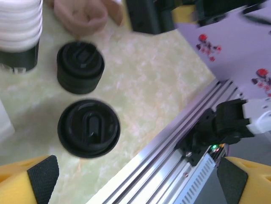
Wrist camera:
Q1. side-to-side offset of the takeout coffee @ x=89, y=128 from fingertips
I need it in cm. No need to be exact. Reply in plain English.
A1. 7 centimeters left to line up with the takeout coffee @ x=89, y=128.

Q2. how much further does the gripper need to advance to be level with the takeout coffee @ x=89, y=128
I need it in cm. No need to be exact. Reply in plain English.
A2. I'd say 11 centimeters.

